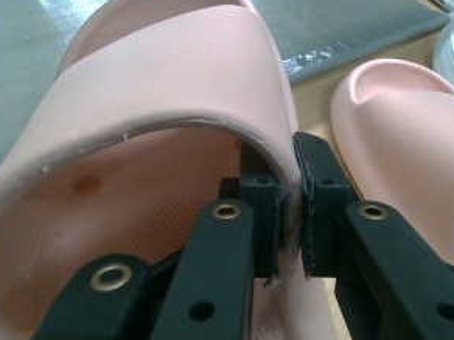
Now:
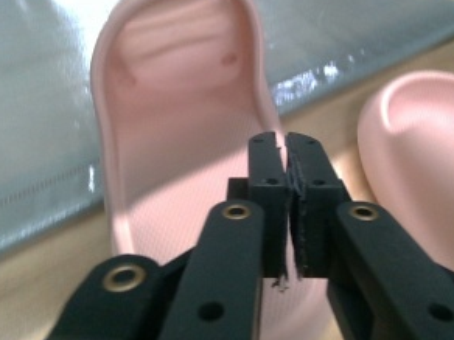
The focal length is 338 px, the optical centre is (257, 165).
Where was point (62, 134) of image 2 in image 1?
hidden
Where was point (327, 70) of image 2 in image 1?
[308, 57]
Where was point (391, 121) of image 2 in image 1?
[358, 97]
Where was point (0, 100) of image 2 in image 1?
[22, 68]
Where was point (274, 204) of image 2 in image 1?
on the gripper
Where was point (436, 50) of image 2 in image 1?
[404, 45]
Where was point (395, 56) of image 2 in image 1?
[368, 48]
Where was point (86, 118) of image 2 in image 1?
hidden
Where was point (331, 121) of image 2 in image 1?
[310, 99]
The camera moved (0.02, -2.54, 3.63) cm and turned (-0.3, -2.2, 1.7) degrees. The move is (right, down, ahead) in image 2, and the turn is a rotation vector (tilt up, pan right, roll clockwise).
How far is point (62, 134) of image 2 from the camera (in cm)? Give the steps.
Same point in image 1: hidden, so can't triangulate
Estimated depth ≈ 20.3 cm
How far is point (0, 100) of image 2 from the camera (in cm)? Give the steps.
Same point in image 1: (22, 68)
Lens distortion: small
Without the rotation = (22, 68) rotated by (0.3, 2.2, -1.7) degrees = (38, 75)
Shift in x = 38 − 0 = 38 px
Pixels from centre = 38 − 257 = -219 px
Depth = (focal length × move right − pixels from centre × move ahead) ÷ shift = (338 × 0.02 − (-219) × 3.63) ÷ 38 = (6.76 − (-794.97)) ÷ 38 = 801.73 ÷ 38 = 21.1 cm
